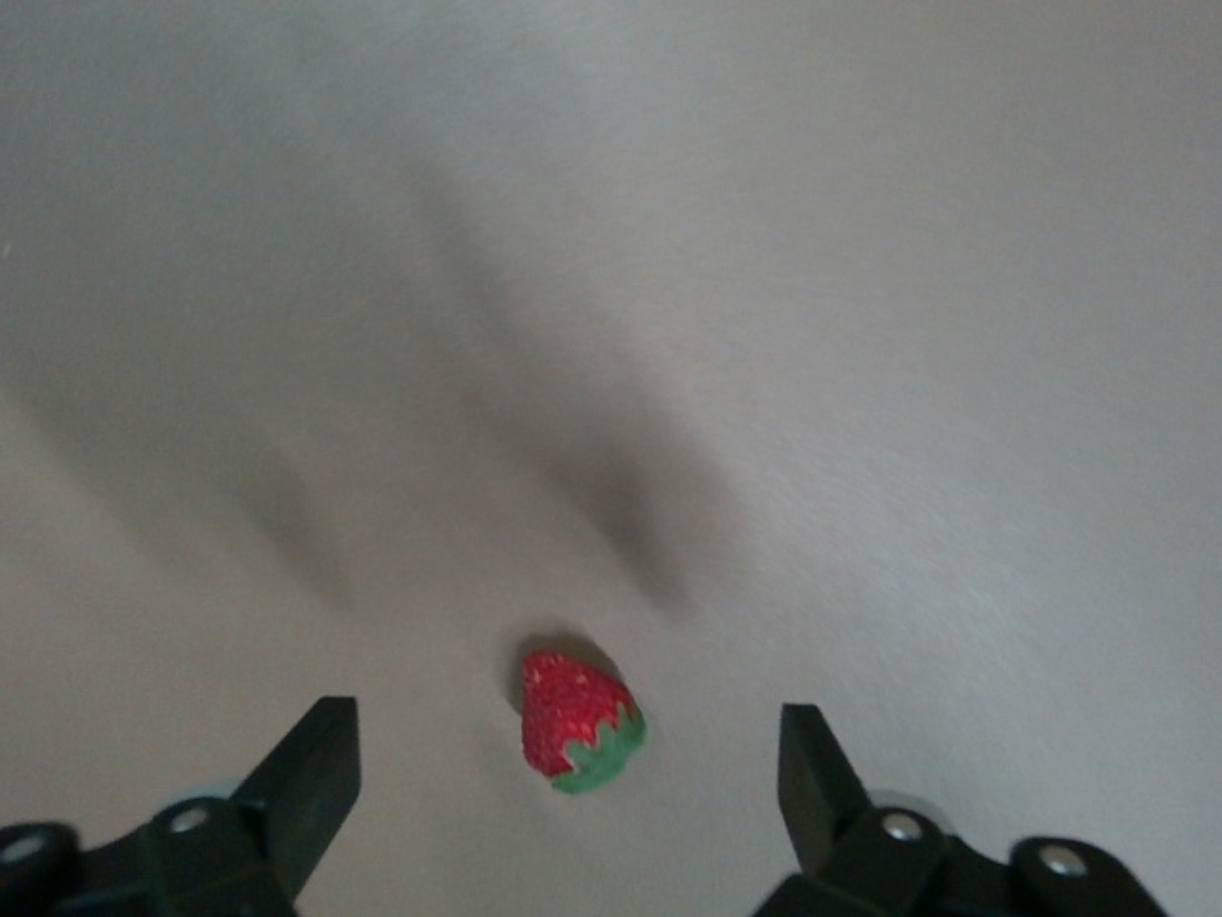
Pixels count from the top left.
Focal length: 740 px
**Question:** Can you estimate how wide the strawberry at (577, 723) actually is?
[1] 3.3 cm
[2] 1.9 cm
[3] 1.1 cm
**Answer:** 1

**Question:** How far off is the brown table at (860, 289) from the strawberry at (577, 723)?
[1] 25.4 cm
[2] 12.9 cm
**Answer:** 2

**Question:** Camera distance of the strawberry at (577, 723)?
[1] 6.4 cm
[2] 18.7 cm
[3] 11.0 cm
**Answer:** 2

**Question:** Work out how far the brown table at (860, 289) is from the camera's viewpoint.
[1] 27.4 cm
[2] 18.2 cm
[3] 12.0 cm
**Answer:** 2

